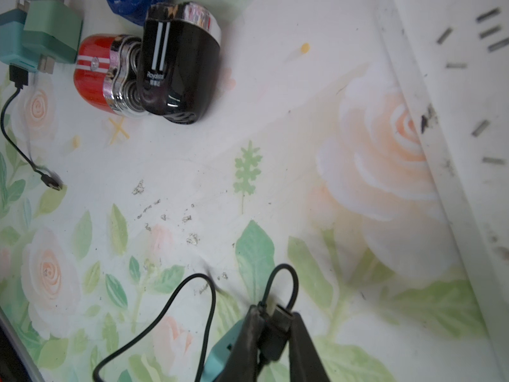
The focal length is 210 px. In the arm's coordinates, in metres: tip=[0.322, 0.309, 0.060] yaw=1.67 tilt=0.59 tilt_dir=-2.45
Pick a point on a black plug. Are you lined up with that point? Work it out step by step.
Black plug: pixel (275, 334)
Where the gripper would land: (273, 322)
Gap right in the image ≈ 0.002 m
Gap up in the image ≈ -0.002 m
Image right, in the arm's axes = (cos(yaw), sin(yaw)) = (cos(1.67), sin(1.67)) = (-0.099, 0.995)
Image up, in the arm's axes = (-sin(yaw), cos(yaw)) = (-0.995, -0.099)
Move = gap right * image right + gap up * image up = 0.002 * (-0.099, 0.995) + (-0.002) * (-0.995, -0.099) = (0.002, 0.002) m
New position = tip + move = (0.322, 0.309) + (0.002, 0.002) = (0.324, 0.311) m
Length of the move = sqrt(0.002^2 + 0.002^2) = 0.003 m
Lined up (within 0.02 m)? 0.003 < 0.02, so yes
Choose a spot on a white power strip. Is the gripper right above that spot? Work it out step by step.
White power strip: pixel (501, 182)
Where the gripper would land: (273, 322)
Gap right in the image ≈ 0.089 m
Gap up in the image ≈ 0.058 m
Image right, in the arm's axes = (cos(yaw), sin(yaw)) = (cos(1.67), sin(1.67)) = (-0.099, 0.995)
Image up, in the arm's axes = (-sin(yaw), cos(yaw)) = (-0.995, -0.099)
Move = gap right * image right + gap up * image up = 0.089 * (-0.099, 0.995) + 0.058 * (-0.995, -0.099) = (-0.067, 0.083) m
New position = tip + move = (0.322, 0.309) + (-0.067, 0.083) = (0.255, 0.392) m
Length of the move = sqrt((-0.067)^2 + 0.083^2) = 0.107 m
Lined up (within 0.02 m)? 0.107 >= 0.02, so no
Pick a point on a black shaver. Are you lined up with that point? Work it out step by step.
Black shaver: pixel (180, 66)
Where the gripper would land: (273, 322)
Gap right in the image ≈ -0.074 m
Gap up in the image ≈ 0.134 m
Image right, in the arm's axes = (cos(yaw), sin(yaw)) = (cos(1.67), sin(1.67)) = (-0.099, 0.995)
Image up, in the arm's axes = (-sin(yaw), cos(yaw)) = (-0.995, -0.099)
Move = gap right * image right + gap up * image up = -0.074 * (-0.099, 0.995) + 0.134 * (-0.995, -0.099) = (-0.126, -0.087) m
New position = tip + move = (0.322, 0.309) + (-0.126, -0.087) = (0.196, 0.222) m
Length of the move = sqrt((-0.126)^2 + (-0.087)^2) = 0.153 m
Lined up (within 0.02 m)? 0.153 >= 0.02, so no
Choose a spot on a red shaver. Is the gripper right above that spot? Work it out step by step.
Red shaver: pixel (93, 72)
Where the gripper would land: (273, 322)
Gap right in the image ≈ -0.157 m
Gap up in the image ≈ 0.143 m
Image right, in the arm's axes = (cos(yaw), sin(yaw)) = (cos(1.67), sin(1.67)) = (-0.099, 0.995)
Image up, in the arm's axes = (-sin(yaw), cos(yaw)) = (-0.995, -0.099)
Move = gap right * image right + gap up * image up = -0.157 * (-0.099, 0.995) + 0.143 * (-0.995, -0.099) = (-0.127, -0.170) m
New position = tip + move = (0.322, 0.309) + (-0.127, -0.170) = (0.195, 0.139) m
Length of the move = sqrt((-0.127)^2 + (-0.170)^2) = 0.212 m
Lined up (within 0.02 m)? 0.212 >= 0.02, so no
